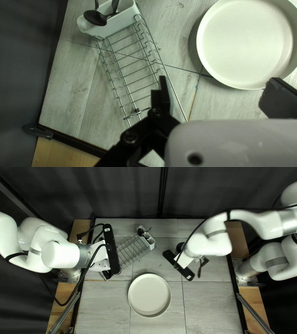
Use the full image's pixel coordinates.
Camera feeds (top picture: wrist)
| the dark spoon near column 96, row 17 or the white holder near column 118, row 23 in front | dark spoon |
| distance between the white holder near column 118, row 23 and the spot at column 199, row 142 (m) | 0.435 |
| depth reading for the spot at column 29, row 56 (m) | 0.520 |
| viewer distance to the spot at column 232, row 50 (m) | 0.443 |
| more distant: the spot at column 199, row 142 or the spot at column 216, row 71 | spot at column 216, row 71 |
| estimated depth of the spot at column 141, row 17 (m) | 0.474 |
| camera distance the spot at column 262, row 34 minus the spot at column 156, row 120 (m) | 0.329 |
